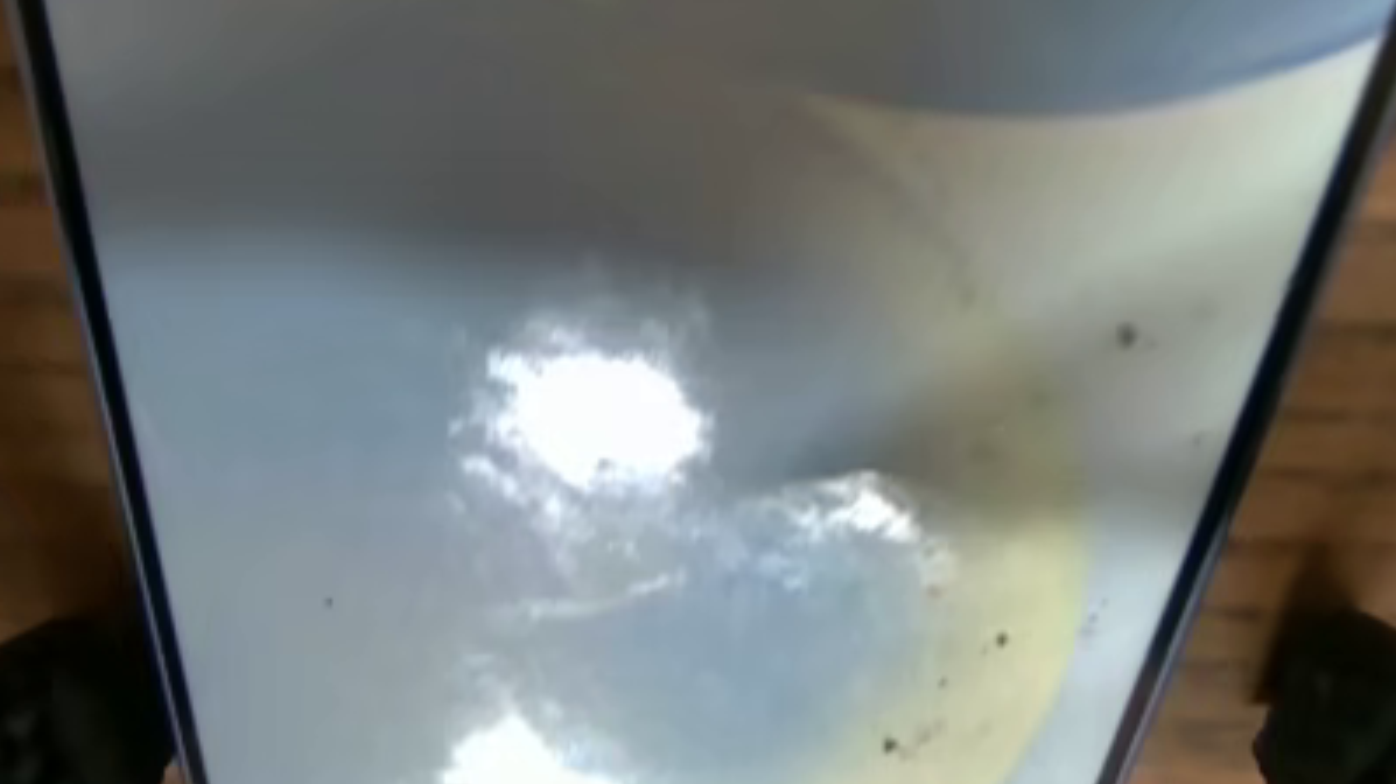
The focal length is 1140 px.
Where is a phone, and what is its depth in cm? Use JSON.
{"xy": [725, 36], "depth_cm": 6.4}
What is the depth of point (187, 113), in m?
0.07
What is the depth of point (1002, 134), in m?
0.07
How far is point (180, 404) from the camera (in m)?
0.08
